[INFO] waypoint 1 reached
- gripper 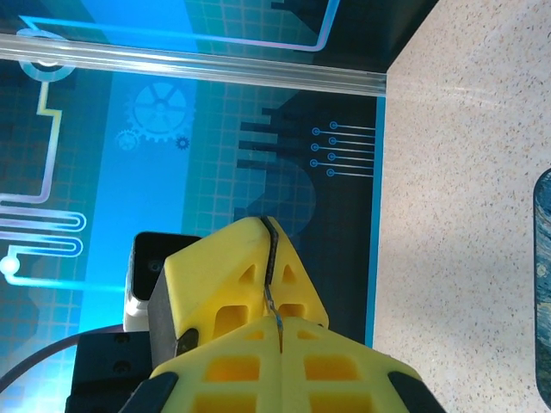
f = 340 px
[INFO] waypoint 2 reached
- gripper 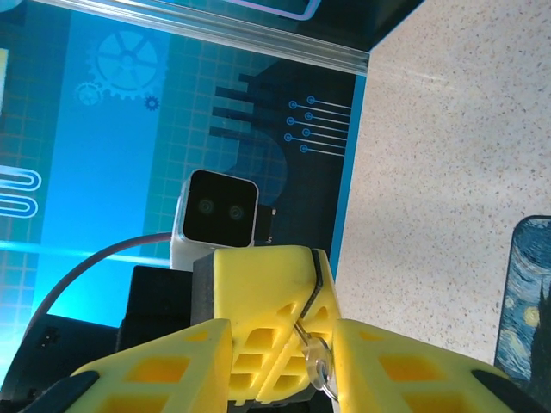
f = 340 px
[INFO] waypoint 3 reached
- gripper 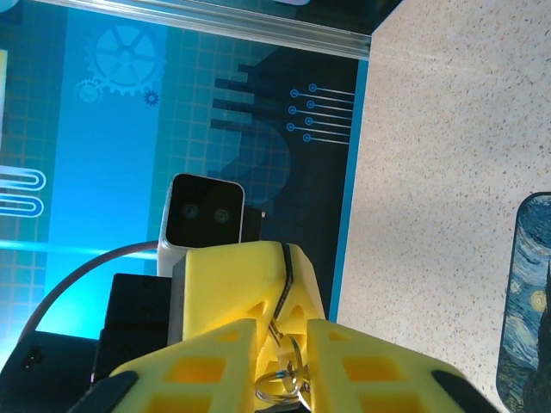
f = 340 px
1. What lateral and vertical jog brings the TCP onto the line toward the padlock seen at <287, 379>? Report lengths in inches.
right 0.1 inches, down 0.9 inches
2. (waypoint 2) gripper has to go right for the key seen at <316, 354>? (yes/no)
yes
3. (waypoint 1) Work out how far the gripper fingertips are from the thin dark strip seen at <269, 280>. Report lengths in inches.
0.6 inches
